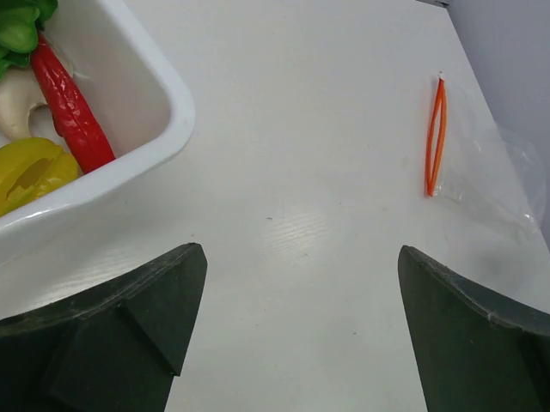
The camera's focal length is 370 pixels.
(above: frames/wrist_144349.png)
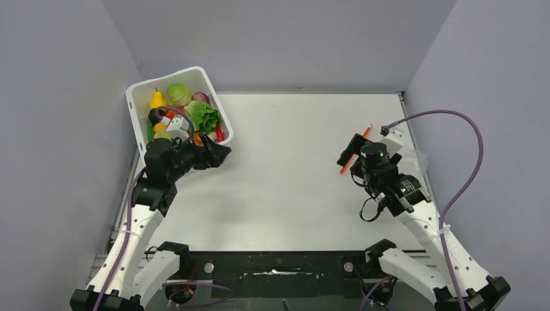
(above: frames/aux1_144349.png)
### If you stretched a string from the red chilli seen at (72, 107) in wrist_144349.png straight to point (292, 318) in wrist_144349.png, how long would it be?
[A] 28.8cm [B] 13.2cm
[A] 28.8cm

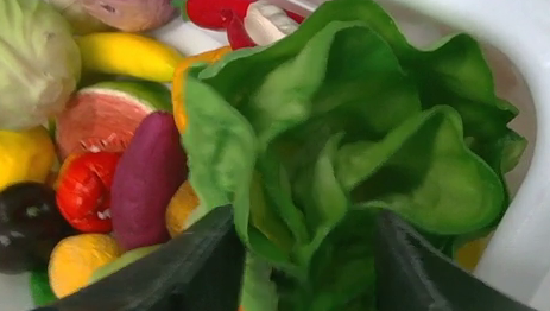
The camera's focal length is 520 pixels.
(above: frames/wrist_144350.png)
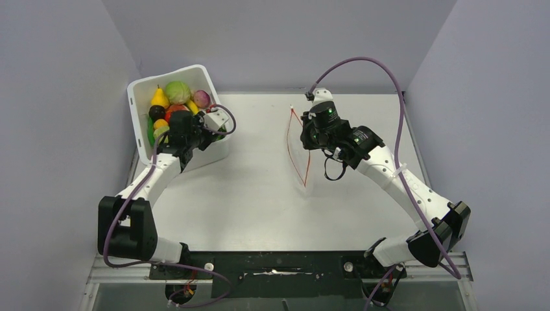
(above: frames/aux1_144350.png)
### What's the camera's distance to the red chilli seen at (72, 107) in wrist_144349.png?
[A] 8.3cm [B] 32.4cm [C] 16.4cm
[B] 32.4cm

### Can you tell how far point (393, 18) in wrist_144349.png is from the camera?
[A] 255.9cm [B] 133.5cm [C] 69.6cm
[C] 69.6cm

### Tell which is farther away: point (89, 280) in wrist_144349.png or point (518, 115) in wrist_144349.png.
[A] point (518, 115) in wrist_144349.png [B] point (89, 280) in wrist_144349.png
[A] point (518, 115) in wrist_144349.png

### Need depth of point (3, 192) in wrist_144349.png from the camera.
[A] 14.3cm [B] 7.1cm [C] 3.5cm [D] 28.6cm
[D] 28.6cm

